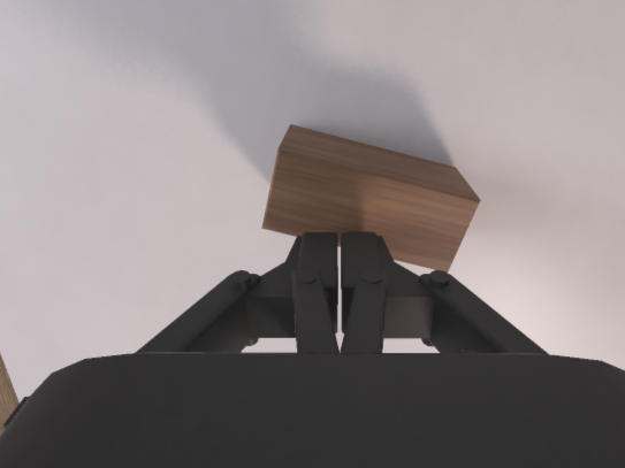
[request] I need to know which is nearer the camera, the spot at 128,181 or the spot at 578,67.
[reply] the spot at 578,67
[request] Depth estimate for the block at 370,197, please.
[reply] 11.7 cm
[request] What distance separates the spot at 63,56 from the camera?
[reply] 13.5 cm
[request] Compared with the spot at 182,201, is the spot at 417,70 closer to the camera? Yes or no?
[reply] yes
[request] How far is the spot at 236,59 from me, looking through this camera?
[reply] 13.1 cm
